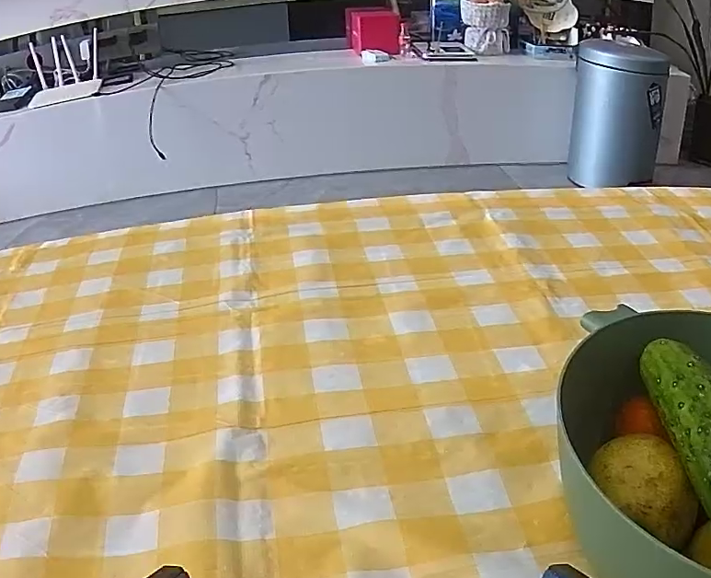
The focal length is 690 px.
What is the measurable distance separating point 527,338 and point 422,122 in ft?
4.824

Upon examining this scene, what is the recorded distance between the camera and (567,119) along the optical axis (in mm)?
1905

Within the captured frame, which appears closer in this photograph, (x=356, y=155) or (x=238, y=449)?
(x=238, y=449)

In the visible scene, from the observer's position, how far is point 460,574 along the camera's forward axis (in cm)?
30.6

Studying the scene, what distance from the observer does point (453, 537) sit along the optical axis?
12.85 inches

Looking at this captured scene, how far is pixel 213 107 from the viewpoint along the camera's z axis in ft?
5.730

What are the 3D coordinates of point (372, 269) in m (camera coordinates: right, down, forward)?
(0.014, -0.017, 0.569)

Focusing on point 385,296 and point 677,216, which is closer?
point 385,296

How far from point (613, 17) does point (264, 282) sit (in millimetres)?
1946

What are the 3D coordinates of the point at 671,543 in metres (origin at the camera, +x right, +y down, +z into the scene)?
(0.143, 0.109, 0.270)

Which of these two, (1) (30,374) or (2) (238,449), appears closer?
(2) (238,449)

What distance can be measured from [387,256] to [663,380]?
0.316 meters

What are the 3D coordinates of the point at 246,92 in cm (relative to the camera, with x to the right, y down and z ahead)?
(-28.4, -52.4, 174.8)

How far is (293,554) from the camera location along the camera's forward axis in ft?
1.050

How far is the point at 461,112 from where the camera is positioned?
186.2 centimetres

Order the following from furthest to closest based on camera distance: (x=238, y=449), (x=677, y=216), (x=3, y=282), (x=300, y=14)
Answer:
(x=300, y=14)
(x=677, y=216)
(x=3, y=282)
(x=238, y=449)

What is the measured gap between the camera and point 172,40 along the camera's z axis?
75.80 inches

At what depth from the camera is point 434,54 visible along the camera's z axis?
1840 millimetres

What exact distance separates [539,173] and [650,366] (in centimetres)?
166.3

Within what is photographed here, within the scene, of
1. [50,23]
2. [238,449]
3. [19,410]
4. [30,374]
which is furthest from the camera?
[50,23]

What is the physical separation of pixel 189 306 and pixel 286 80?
1346 mm

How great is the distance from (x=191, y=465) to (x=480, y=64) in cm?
165.7

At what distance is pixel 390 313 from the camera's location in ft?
1.679
